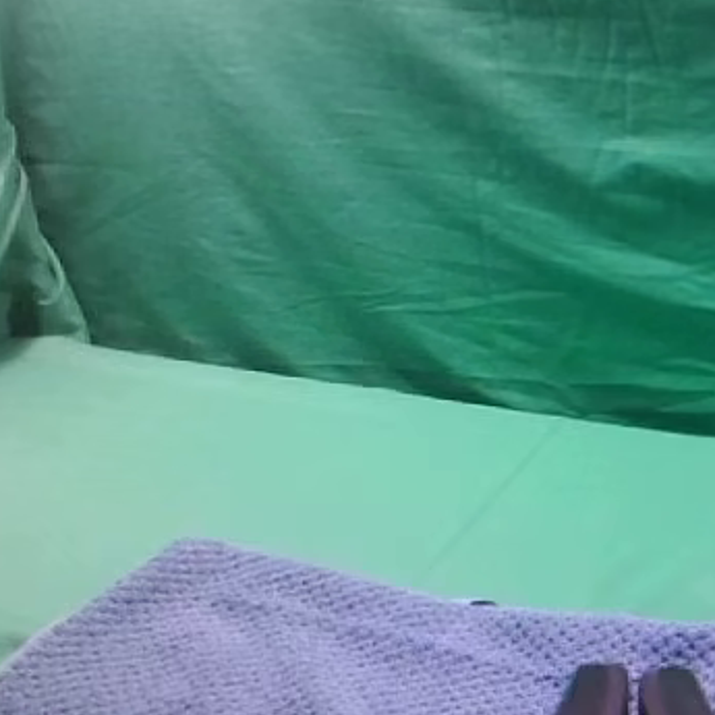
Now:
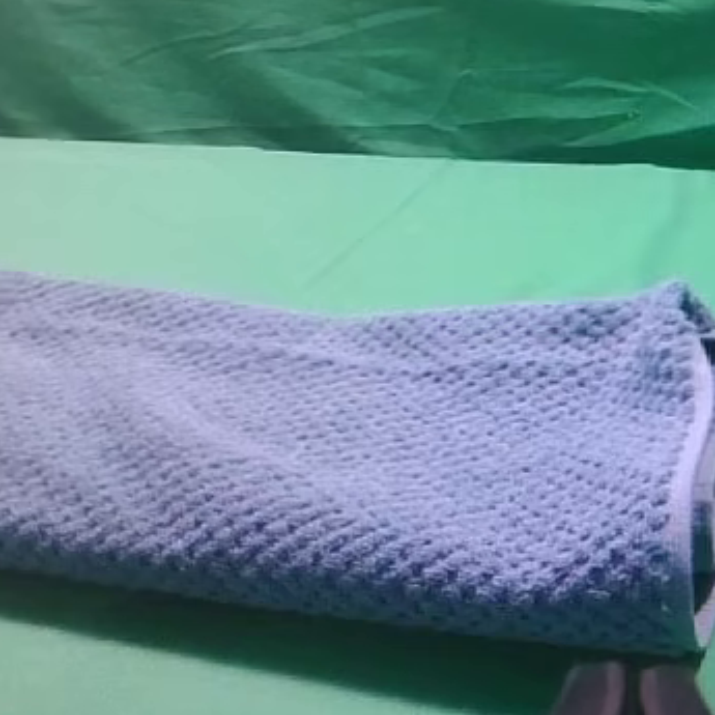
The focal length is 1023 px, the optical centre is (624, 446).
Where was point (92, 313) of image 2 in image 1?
[277, 589]
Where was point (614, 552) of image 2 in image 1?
out of view
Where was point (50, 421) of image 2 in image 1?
[252, 706]
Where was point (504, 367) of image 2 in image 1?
hidden
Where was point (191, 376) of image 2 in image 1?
[358, 661]
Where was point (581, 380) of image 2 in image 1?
hidden
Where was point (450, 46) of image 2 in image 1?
[568, 323]
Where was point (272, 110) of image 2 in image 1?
[410, 357]
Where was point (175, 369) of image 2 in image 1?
[344, 654]
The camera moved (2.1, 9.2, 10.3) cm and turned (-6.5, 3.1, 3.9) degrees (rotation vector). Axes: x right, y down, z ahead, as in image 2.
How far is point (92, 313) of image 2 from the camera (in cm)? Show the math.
Match in image 1: (277, 589)
Lens distortion: small
With the camera's turn undone = (277, 589) rotated by (6.5, -3.1, -3.9) degrees = (225, 499)
Disparity in y = 499 − 313 = 186 px
Pixels from centre = 499 − 446 = 53 px
Depth = (focal length × move down − pixels from centre × move ahead) ÷ disparity = (1023 × 9.2 − 53 × 10.3) ÷ 186 = (9411.6 − 545.9) ÷ 186 = 8865.7 ÷ 186 = 47.7 cm
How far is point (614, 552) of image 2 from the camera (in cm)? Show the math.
Match in image 1: out of view, so can't triangulate
Depth ≈ 30.1 cm
